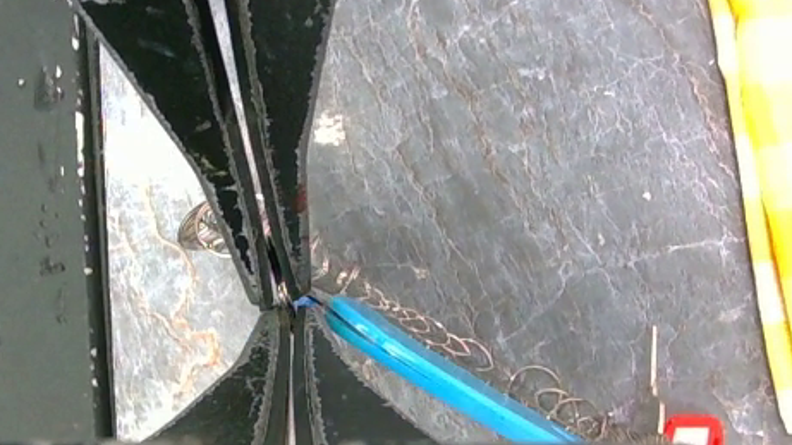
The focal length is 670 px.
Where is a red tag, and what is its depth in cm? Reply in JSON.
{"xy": [689, 430], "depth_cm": 25.3}
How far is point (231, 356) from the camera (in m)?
0.264
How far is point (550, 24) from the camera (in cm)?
27.5
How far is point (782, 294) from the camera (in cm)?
25.3
